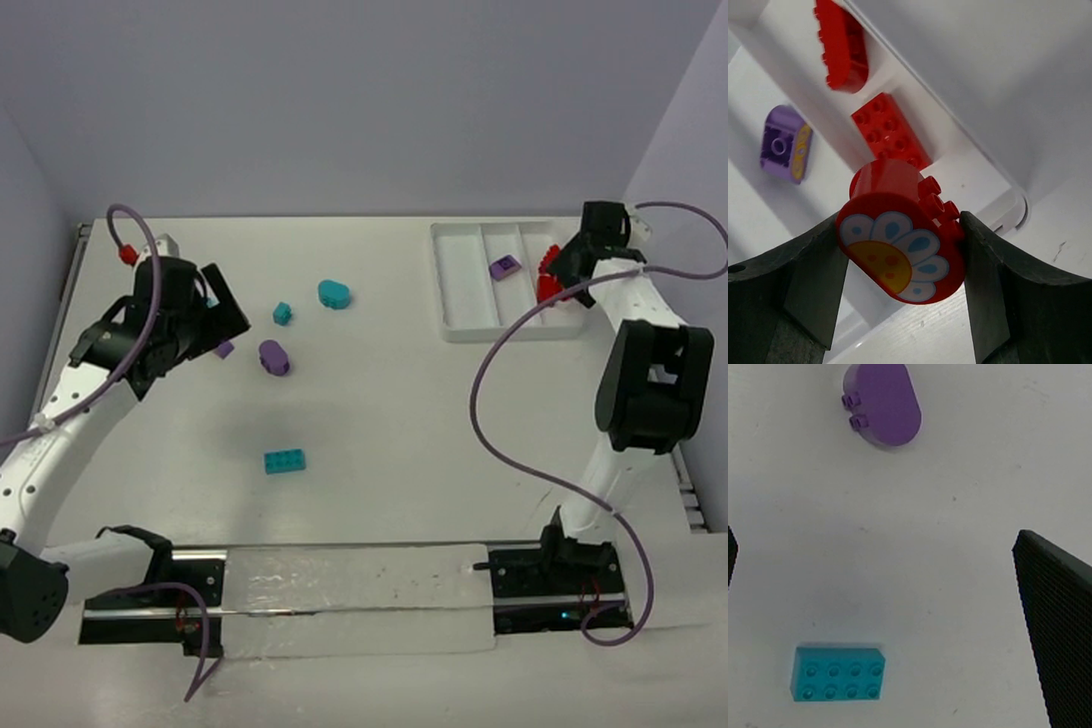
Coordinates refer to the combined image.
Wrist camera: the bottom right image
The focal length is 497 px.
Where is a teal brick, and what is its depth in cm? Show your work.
Location: (837, 671)
Endpoints: (793, 673), (884, 673)
Span in pixels = 884 - 793 = 91 px
Physical span ≈ 6.5 cm
Depth = focal length * physical span / span in pixels = 497 * 6.5 / 91 = 35.5 cm
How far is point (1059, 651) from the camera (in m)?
0.11
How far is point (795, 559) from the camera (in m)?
0.34
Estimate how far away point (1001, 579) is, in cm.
40.8
